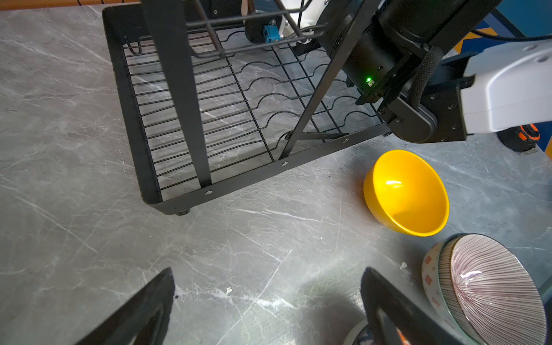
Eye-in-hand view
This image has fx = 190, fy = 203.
Input: Depth of the point at (x=454, y=197) from the viewer in mm? Format: JSON
Output: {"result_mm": 343}
Input: Measure the straight-line distance from the point at (x=374, y=194) to the dish rack seen at (x=239, y=179). I need it in mm. Format: JSON
Output: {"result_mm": 176}
Input: What's the z-distance of the point at (x=175, y=200) from the camera in mm? Format: JSON
Output: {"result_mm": 202}
Input: camera to the point at (x=374, y=194) distance pls
I need it in mm. Format: JSON
Output: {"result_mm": 252}
Input: Estimate how far from the lens the dish rack seen at (x=239, y=179) is. I need it in mm. Format: JSON
Output: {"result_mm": 223}
Input: Which is the far one, the point at (x=80, y=131) or the point at (x=105, y=318)? Format: JSON
Output: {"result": "point at (x=80, y=131)"}
